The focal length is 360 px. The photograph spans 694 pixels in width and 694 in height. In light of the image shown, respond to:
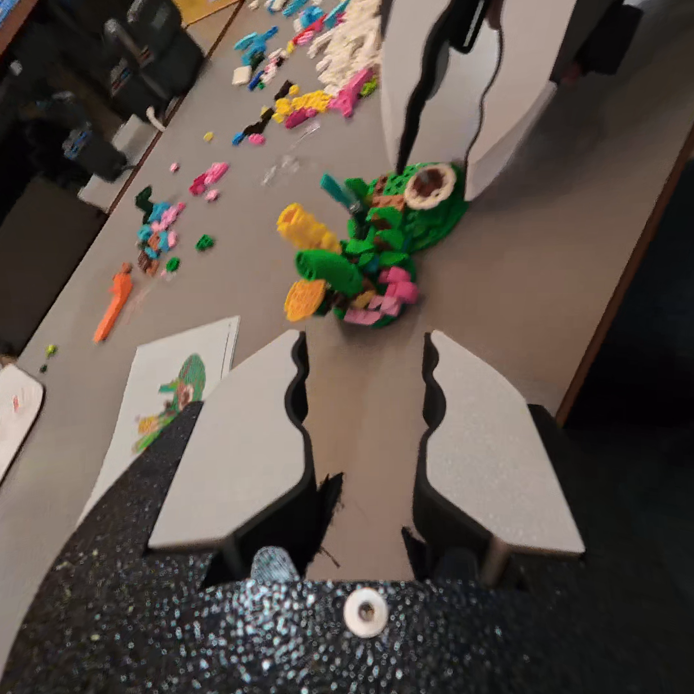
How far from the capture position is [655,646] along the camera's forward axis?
46 millimetres

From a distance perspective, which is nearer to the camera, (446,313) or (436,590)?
(436,590)

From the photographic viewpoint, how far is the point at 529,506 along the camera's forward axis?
6.5 centimetres

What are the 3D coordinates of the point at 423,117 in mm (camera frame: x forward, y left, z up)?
(252, -53, 156)

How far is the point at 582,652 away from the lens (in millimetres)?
43

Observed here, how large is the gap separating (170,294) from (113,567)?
0.322 metres

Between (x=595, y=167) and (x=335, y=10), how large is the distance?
332mm

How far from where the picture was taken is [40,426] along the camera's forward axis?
0.379m

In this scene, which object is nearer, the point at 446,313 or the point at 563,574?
the point at 563,574

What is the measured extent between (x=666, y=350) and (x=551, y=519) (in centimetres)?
29.6

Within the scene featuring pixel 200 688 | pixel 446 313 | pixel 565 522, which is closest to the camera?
pixel 200 688

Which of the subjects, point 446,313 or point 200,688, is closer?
point 200,688

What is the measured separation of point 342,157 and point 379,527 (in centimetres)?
25.7

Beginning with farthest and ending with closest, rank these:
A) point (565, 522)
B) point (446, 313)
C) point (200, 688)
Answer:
point (446, 313), point (565, 522), point (200, 688)

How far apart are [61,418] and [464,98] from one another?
0.438m

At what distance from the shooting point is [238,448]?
0.260 ft

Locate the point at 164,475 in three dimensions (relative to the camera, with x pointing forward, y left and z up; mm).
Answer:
(73, 37, -26)

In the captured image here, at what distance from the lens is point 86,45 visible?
1710mm

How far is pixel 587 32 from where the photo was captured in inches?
5.38

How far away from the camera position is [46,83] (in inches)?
55.25

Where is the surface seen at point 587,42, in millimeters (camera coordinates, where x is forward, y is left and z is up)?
(151, -99, 125)

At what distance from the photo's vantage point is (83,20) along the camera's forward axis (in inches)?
122.51

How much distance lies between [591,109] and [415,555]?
0.768 ft
